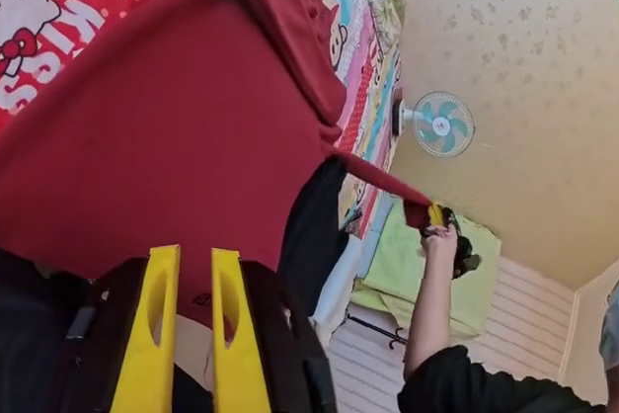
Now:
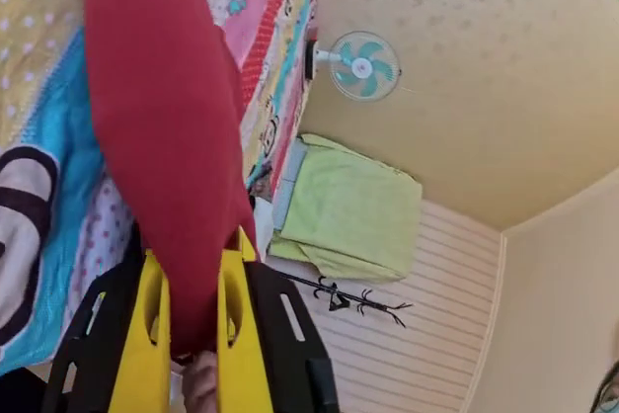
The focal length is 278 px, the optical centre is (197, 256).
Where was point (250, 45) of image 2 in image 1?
[349, 116]
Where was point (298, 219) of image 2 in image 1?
[381, 269]
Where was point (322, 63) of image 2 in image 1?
[407, 121]
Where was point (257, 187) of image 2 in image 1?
[349, 228]
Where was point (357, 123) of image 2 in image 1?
[440, 178]
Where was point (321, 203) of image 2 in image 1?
[404, 254]
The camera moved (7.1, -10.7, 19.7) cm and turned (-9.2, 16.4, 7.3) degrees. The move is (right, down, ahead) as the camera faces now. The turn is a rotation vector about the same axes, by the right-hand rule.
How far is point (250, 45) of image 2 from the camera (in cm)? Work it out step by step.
In image 1: (349, 116)
Lens distortion: too large to triangulate
Depth: about 49.3 cm
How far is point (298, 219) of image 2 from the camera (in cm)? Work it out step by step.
In image 1: (381, 269)
Lens distortion: too large to triangulate
Depth: about 207.0 cm
